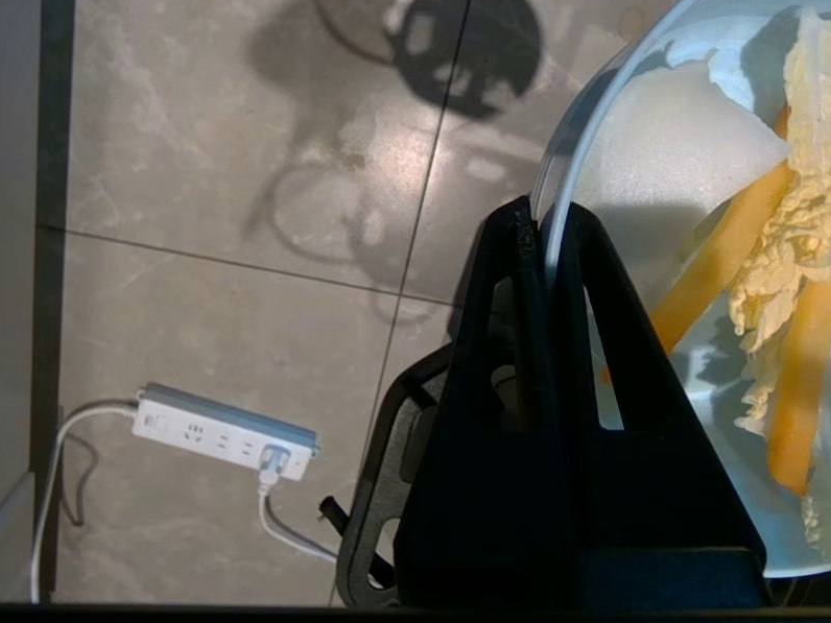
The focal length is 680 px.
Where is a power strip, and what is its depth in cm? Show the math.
Location: (183, 421)
Endpoints: (137, 407), (313, 457)
Size in the image = sqrt((313 - 137)^2 + (457 - 407)^2) = 183 px
Actual size ≈ 21.8 cm
Depth = focal length * actual size / size in the image = 680 * 21.8 / 183 = 81.0 cm
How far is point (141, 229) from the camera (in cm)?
75.8
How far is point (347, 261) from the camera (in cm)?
79.6
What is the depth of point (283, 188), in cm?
75.6
